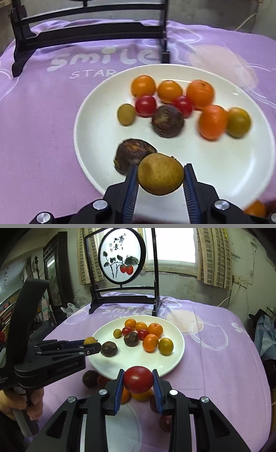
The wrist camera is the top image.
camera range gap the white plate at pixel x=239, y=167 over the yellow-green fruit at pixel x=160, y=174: 9.8 cm
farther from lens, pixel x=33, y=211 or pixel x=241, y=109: pixel x=241, y=109
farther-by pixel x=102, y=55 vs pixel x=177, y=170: 28.2 cm
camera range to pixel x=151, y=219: 14.0 cm
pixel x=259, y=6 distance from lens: 82.3 cm
